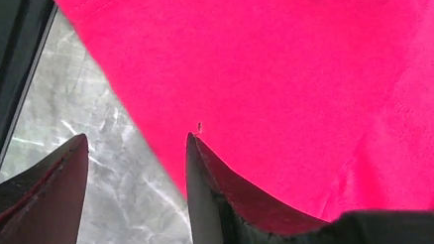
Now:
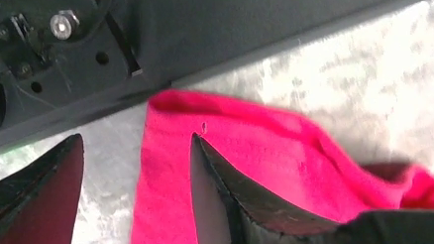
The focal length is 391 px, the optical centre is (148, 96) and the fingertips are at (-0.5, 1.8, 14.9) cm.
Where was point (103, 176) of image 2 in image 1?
[85, 108]
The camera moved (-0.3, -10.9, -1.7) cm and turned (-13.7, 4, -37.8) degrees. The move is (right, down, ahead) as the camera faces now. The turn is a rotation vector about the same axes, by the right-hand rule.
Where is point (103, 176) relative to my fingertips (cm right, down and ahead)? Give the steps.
Match in image 1: (85, 108)
Lens distortion: small
With the camera's turn undone = (85, 108) rotated by (13.7, -4, 37.8) degrees = (93, -33)
Disparity in y = -33 − 176 = -209 px
Pixels from centre = -33 − 96 = -129 px
Depth = (focal length × move down − pixels from centre × move ahead) / disparity = (391 × (-10.9) − (-129) × (-1.7)) / (-209) = (-4261.9 − 219.3) / (-209) = -4481.2 / (-209) = 21.4 cm
Right of the camera = (x − centre x) × depth / focal length = (103 − 148) × 21.4 / 391 = -2.5 cm
Down from the camera = (y − centre y) × depth / focal length = (176 − 96) × 21.4 / 391 = 4.4 cm
From the fingertips = (right, down, depth) − fingertips = (-2.5, 4.4, 21.4) − (-0.5, 1.8, 14.9) = (-2.0, 2.6, 6.5) cm
If I closed now, would that point be between the fingertips? no
